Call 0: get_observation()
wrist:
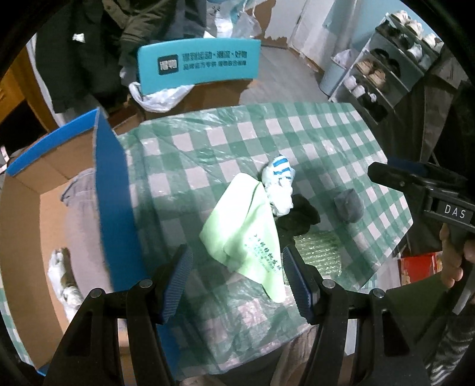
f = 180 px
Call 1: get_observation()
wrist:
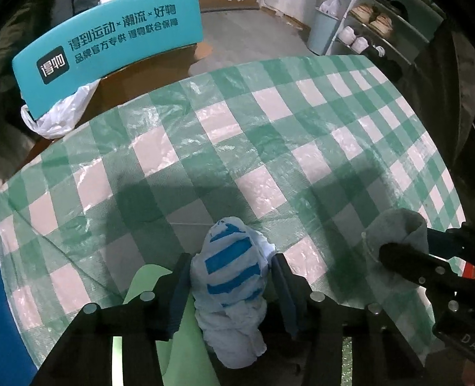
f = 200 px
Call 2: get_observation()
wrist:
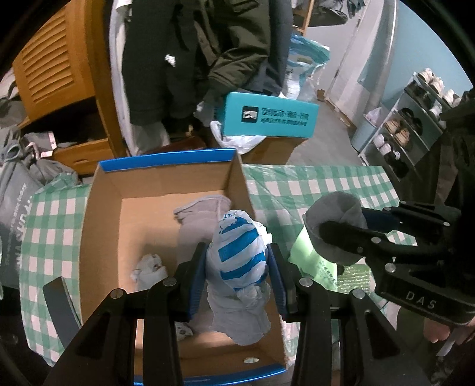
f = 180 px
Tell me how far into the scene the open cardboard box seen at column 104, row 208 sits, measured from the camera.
The camera is 24cm from the open cardboard box seen at column 104, row 208.
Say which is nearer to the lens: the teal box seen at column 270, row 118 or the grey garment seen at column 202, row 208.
The grey garment.
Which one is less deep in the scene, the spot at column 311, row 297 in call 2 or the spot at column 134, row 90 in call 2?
The spot at column 311, row 297 in call 2 is nearer the lens.
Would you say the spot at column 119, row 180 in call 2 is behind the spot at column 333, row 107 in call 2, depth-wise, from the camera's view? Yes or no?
no
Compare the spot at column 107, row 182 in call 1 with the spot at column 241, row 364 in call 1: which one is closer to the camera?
The spot at column 241, row 364 in call 1 is closer.
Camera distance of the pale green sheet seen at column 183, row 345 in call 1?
Looks like 11cm.
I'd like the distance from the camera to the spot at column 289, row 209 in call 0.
Its depth is about 25cm.
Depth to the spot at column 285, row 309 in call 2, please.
The depth is 7cm.
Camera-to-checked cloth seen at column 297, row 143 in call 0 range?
34cm.
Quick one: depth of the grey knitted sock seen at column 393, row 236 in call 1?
Approximately 10cm.
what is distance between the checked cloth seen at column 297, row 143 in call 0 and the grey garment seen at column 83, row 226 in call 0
I'd say 38cm.
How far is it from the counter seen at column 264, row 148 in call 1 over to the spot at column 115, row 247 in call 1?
14cm
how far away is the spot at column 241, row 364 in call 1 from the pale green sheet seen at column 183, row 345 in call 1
It's about 5cm.
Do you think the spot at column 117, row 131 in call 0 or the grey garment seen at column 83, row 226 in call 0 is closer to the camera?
That would be the grey garment seen at column 83, row 226 in call 0.
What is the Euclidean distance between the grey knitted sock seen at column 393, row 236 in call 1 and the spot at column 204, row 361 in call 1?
Approximately 15cm.
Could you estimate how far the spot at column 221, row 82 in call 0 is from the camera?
Estimated at 45cm.
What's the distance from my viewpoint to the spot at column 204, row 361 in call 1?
Approximately 11cm.
